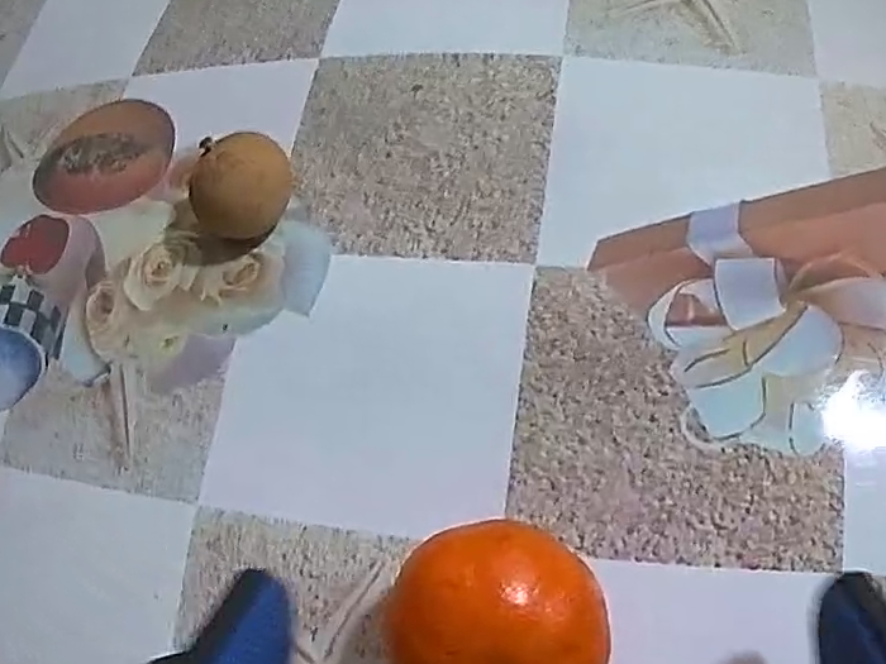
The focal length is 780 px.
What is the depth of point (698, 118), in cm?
17.9
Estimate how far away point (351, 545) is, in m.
0.148
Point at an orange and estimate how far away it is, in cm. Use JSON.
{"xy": [490, 614], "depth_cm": 11.1}
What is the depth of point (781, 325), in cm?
15.8
